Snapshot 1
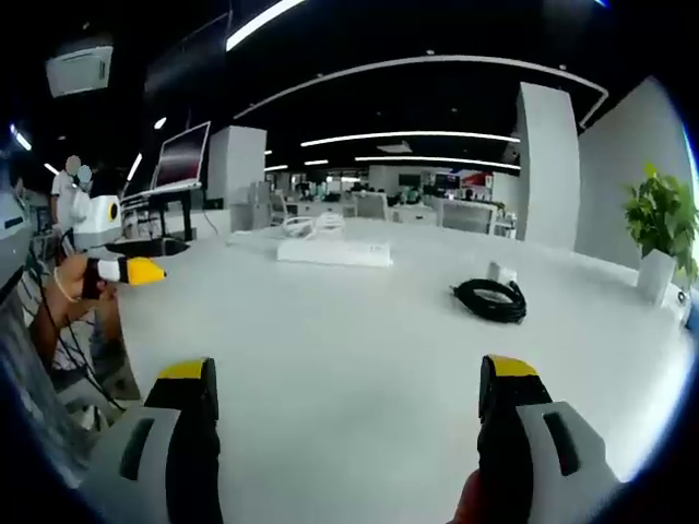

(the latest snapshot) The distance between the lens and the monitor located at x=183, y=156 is 0.67 m.
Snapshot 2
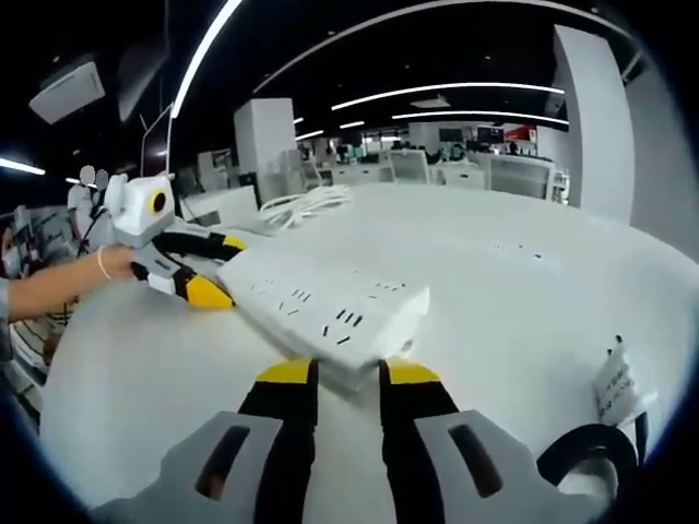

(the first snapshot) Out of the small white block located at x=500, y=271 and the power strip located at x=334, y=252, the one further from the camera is the power strip.
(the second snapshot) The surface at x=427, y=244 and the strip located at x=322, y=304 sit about 0.20 m from each other.
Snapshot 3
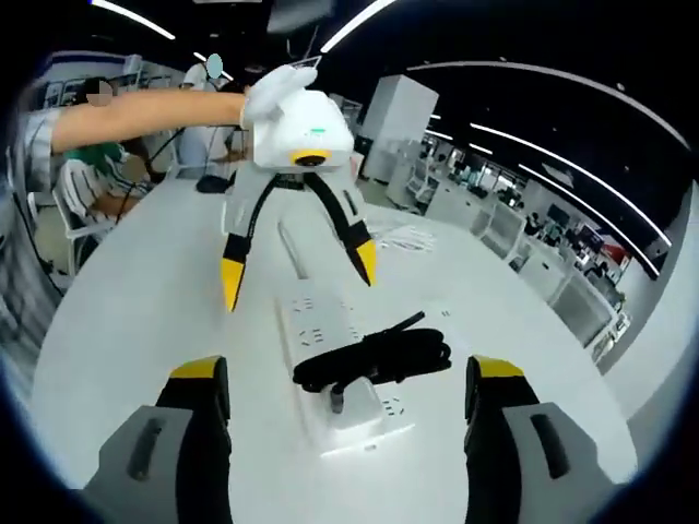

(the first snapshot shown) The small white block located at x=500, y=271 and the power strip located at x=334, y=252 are 0.28 m apart.
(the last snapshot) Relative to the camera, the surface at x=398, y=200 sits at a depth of 3.89 m.
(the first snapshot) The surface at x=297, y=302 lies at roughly 0.27 m from the camera.
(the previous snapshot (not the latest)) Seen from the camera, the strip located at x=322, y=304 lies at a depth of 0.16 m.
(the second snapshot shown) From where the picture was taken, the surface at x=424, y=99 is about 4.11 m away.
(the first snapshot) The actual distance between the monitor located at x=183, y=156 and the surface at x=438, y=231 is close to 1.11 m.
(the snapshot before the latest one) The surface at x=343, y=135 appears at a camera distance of 4.94 m.
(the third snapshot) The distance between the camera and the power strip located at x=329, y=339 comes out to 0.23 m.
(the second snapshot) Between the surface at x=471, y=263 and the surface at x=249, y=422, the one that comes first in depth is the surface at x=249, y=422.
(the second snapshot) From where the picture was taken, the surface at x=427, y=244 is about 0.31 m away.
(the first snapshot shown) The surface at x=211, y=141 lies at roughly 4.06 m from the camera.
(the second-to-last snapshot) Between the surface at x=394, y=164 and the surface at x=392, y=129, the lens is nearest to the surface at x=394, y=164.
